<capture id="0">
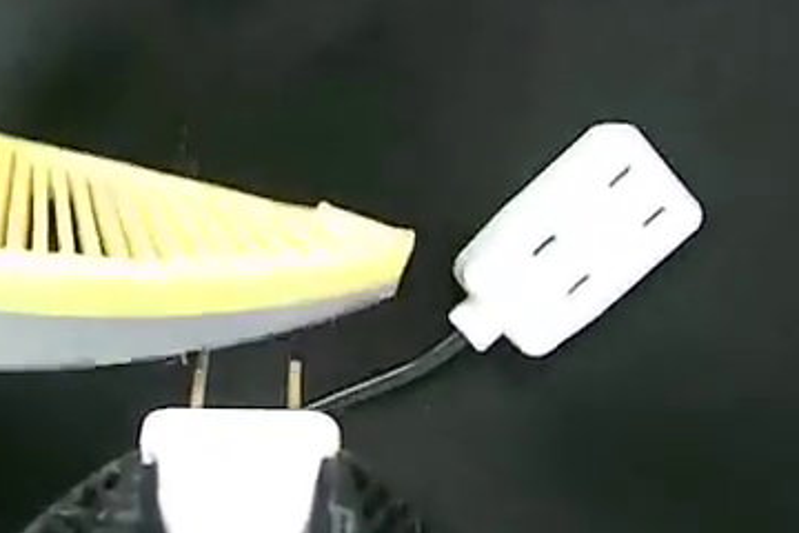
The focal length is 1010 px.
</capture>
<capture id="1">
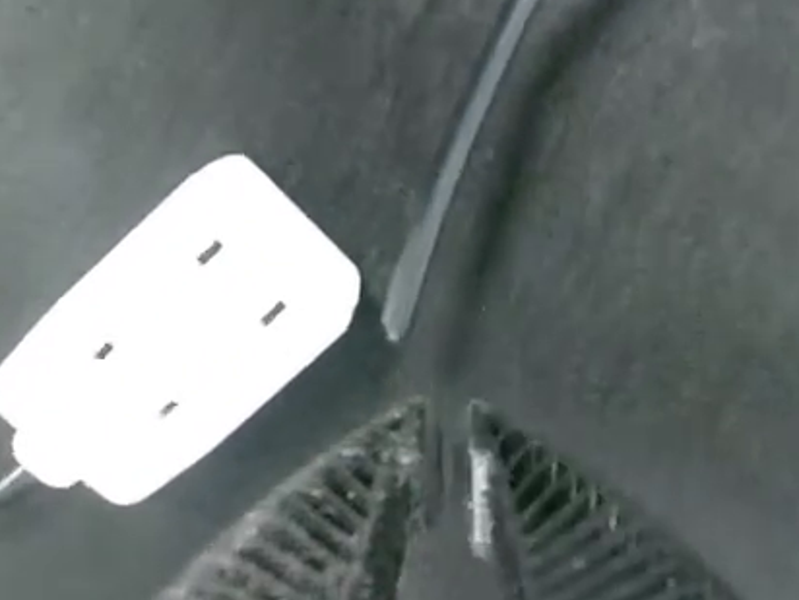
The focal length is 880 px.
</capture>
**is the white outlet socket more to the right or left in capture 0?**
Right

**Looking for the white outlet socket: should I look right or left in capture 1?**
Left

